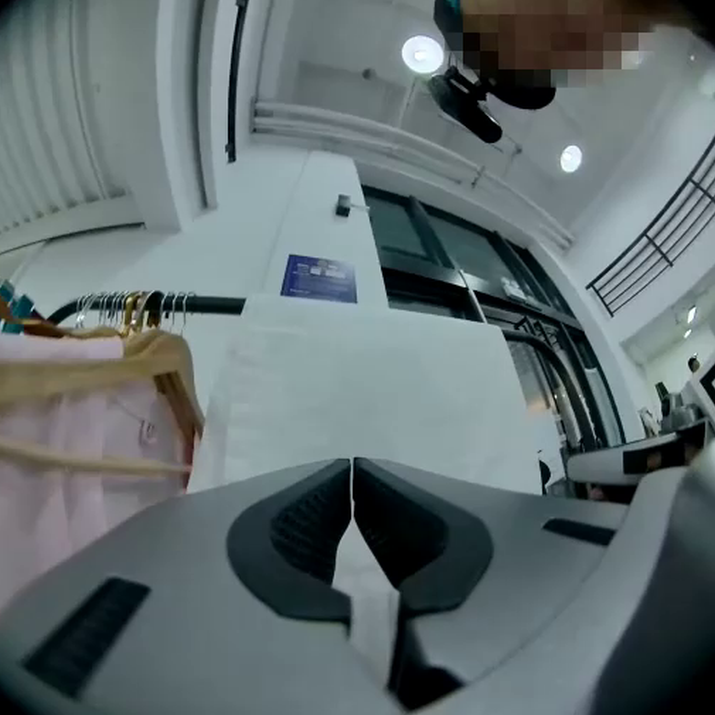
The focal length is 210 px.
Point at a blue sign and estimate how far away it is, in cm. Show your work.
Pixel: (320, 278)
Opposite edges: (285, 275), (355, 282)
Span in the image = √((355 − 285)² + (282 − 275)²) = 70 px
True span ≈ 29.4 cm
Depth = focal length × true span ÷ span in the image = 210 × 29.4 ÷ 70 = 88.2 cm
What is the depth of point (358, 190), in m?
1.532
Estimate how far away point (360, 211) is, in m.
1.299
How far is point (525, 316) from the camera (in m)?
1.802
